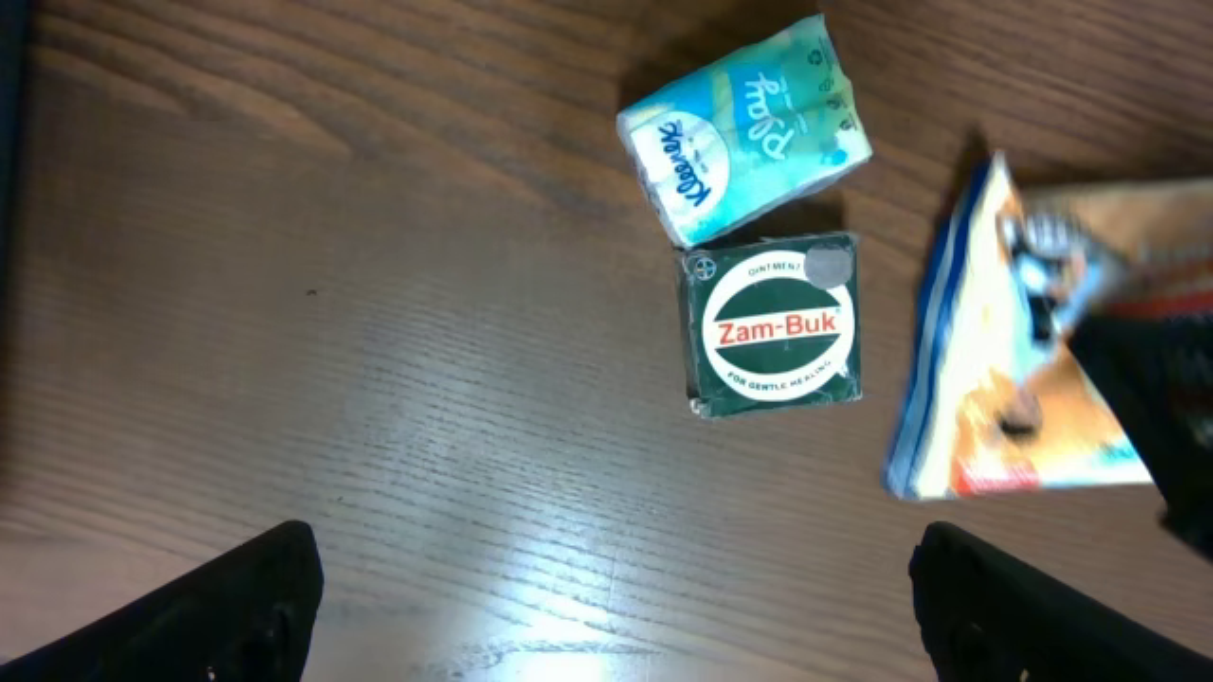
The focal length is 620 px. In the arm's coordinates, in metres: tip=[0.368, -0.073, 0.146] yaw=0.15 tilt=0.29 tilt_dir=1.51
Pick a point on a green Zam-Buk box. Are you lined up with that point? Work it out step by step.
Green Zam-Buk box: at (768, 294)
Spot straight below the gripper: (584, 359)
Error right in the image ~ 0.065 m
Error up in the image ~ 0.029 m
Image right, in the arm's axes = (cos(yaw), sin(yaw)) = (cos(0.15), sin(0.15)) = (0.989, 0.149)
Image up, in the arm's axes = (-sin(yaw), cos(yaw)) = (-0.149, 0.989)
Move = error right * image right + error up * image up = 0.065 * (0.989, 0.149) + 0.029 * (-0.149, 0.989) = (0.060, 0.038) m
New position = tip + move = (0.368, -0.073) + (0.060, 0.038) = (0.428, -0.035) m
Distance to move = sqrt(0.060**2 + 0.038**2) = 0.071 m
Lined up (within 0.02 m)? 0.071 >= 0.02, so no
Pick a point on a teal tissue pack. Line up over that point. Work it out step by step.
Teal tissue pack: at (743, 135)
Spot straight below the gripper: (584, 359)
Error right in the image ~ 0.051 m
Error up in the image ~ 0.082 m
Image right, in the arm's axes = (cos(yaw), sin(yaw)) = (cos(0.15), sin(0.15)) = (0.989, 0.149)
Image up, in the arm's axes = (-sin(yaw), cos(yaw)) = (-0.149, 0.989)
Move = error right * image right + error up * image up = 0.051 * (0.989, 0.149) + 0.082 * (-0.149, 0.989) = (0.038, 0.089) m
New position = tip + move = (0.368, -0.073) + (0.038, 0.089) = (0.406, 0.016) m
Distance to move = sqrt(0.038**2 + 0.089**2) = 0.097 m
Lined up already (within 0.02 m)? 0.097 >= 0.02, so no
